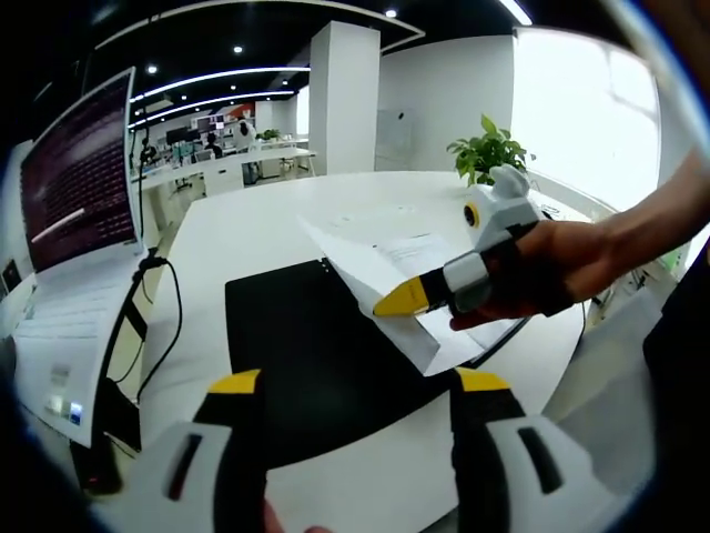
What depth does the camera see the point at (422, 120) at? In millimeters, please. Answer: 2692 mm.
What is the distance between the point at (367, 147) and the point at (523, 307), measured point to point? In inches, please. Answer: 125.3 in.
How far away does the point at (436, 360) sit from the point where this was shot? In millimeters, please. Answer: 255 mm.
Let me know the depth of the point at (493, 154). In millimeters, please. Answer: 787 mm.
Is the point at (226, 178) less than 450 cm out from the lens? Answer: Yes.
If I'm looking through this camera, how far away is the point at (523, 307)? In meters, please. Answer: 0.166 m.
